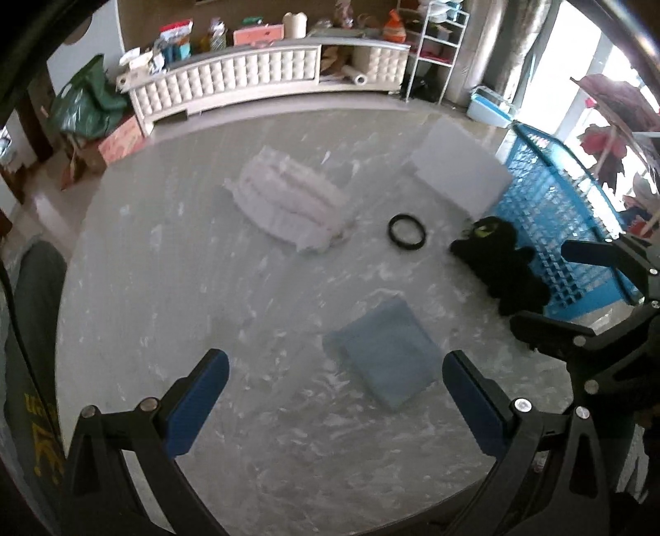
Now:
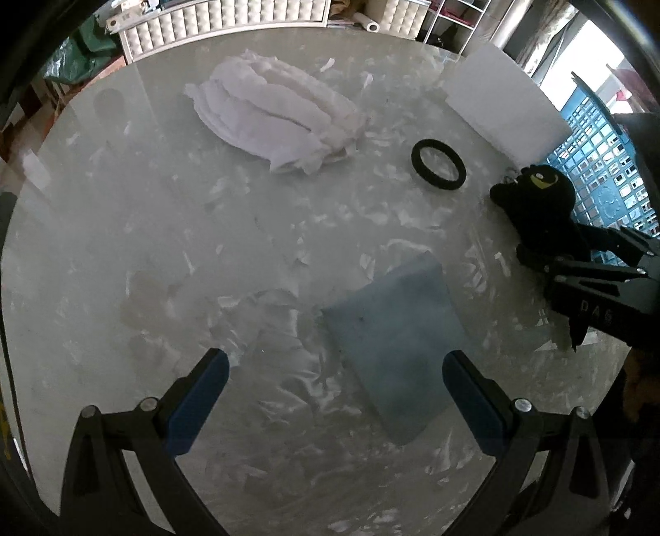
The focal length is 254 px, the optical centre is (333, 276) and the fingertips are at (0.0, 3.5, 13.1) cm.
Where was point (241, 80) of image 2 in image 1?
[267, 181]
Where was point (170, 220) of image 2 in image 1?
[235, 284]
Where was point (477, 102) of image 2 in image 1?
[438, 171]
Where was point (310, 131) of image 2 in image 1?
[320, 225]
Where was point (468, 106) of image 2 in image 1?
[433, 174]
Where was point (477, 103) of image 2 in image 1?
[439, 171]
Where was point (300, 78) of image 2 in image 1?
[308, 177]
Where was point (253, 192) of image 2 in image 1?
[288, 265]
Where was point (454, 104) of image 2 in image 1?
[422, 175]
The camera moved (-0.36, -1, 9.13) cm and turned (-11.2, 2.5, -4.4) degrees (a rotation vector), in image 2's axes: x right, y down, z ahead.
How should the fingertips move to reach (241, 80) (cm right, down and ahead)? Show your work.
In image 1: (267, 181)
Lens distortion: too large to triangulate
Depth ~ 13.6 cm
Right of the camera ~ -6.8 cm
Down from the camera ~ -14.5 cm
Offset = (right, down, depth) - fingertips = (-6.8, -14.5, 13.6) - (0.0, 3.5, 13.1) = (-6.8, -18.0, 0.5) cm
Is that point where the fingertips would close? no
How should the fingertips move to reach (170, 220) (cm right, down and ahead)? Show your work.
In image 1: (235, 284)
Lens distortion: too large to triangulate
Depth ~ 12.6 cm
Right of the camera ~ -9.7 cm
Down from the camera ~ -3.3 cm
Offset = (right, down, depth) - fingertips = (-9.7, -3.3, 12.6) - (0.0, 3.5, 13.1) = (-9.7, -6.8, -0.5) cm
Is that point where the fingertips would close? no
